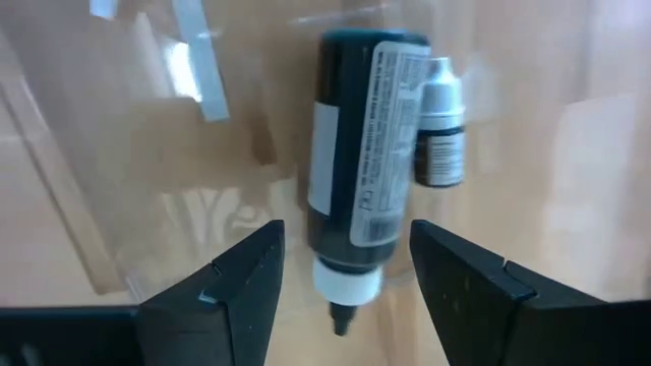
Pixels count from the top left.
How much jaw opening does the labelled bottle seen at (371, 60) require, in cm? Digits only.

3.3

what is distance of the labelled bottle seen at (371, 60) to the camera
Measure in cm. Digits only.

9.1

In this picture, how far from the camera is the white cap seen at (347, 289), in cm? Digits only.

11.8

